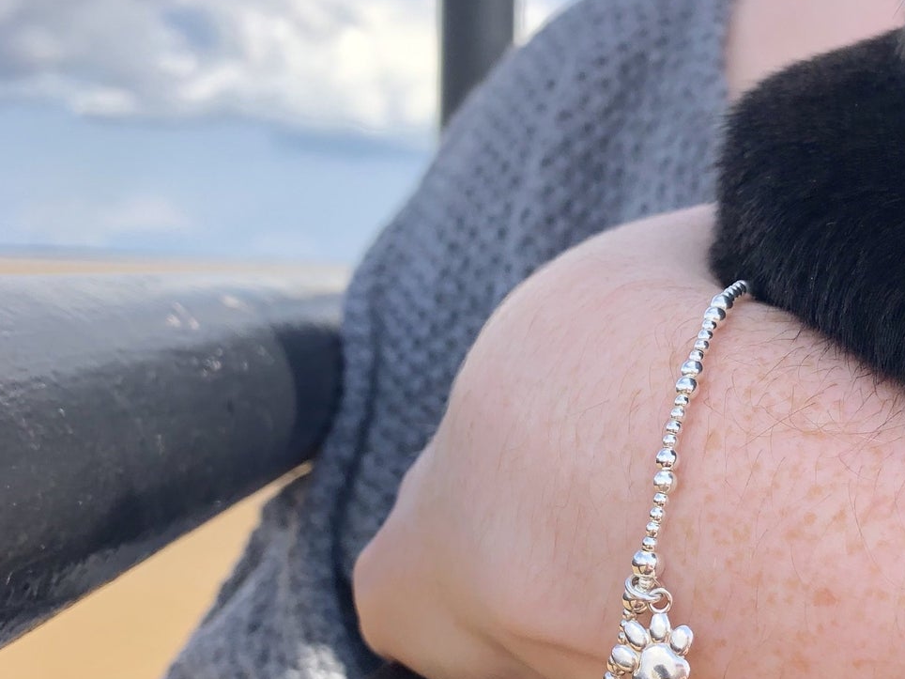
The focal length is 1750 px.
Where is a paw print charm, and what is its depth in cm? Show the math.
Pixel: (653, 654)
Opposite edges: (620, 672), (689, 630)
Apparent size = √((689 - 620)² + (672 - 630)²) = 81 px
Actual size ≈ 1.1 cm
Distance from the camera = focal length · actual size / apparent size = 1750 · 1.1 / 81 = 23.8 cm
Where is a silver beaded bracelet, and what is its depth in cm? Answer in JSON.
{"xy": [644, 586], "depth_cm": 23.3}
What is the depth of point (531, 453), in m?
0.261
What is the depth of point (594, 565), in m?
0.246
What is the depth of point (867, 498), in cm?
22.5
